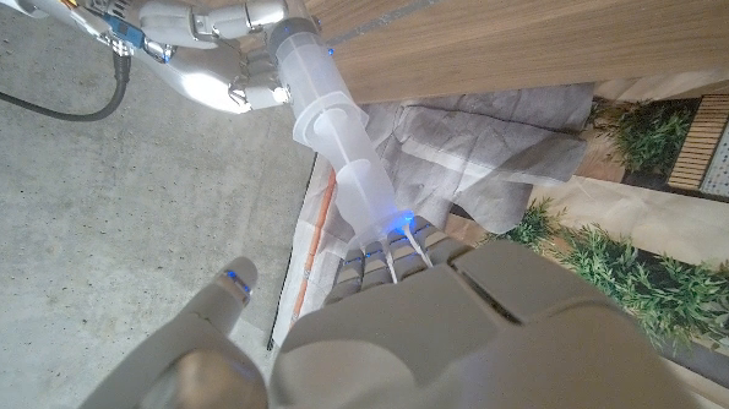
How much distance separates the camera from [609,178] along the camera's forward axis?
1.317ft

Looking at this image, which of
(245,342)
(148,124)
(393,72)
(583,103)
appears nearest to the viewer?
(583,103)

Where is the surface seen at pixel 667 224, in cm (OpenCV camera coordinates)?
(39.1, 2.4, 35.4)

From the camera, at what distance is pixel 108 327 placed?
723 millimetres

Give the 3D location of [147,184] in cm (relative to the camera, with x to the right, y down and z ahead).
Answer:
(-58.0, -4.9, 73.4)

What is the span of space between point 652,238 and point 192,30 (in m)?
0.568

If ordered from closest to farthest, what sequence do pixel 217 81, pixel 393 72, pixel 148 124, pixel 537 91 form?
pixel 217 81
pixel 537 91
pixel 393 72
pixel 148 124

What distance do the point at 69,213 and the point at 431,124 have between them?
0.881 m

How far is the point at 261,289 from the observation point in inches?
39.73

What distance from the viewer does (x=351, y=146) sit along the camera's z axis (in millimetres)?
182

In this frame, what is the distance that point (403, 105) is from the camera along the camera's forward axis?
751 millimetres

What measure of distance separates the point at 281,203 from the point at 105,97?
20.44 inches

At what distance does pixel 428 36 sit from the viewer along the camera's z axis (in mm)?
459

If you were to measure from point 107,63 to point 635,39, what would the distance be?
3.288ft

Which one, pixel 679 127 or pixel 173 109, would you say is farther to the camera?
pixel 173 109

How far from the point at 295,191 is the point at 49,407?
0.825 metres

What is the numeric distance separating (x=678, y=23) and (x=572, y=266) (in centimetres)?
29.1

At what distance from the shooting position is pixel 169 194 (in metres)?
0.770

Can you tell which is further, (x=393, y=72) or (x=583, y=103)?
(x=393, y=72)

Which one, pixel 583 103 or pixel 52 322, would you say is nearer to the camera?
pixel 583 103

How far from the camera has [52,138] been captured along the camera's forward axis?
2.008 ft

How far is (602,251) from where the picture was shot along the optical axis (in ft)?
1.287

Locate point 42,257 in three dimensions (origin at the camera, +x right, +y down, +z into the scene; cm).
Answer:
(-74.0, 11.3, 62.4)
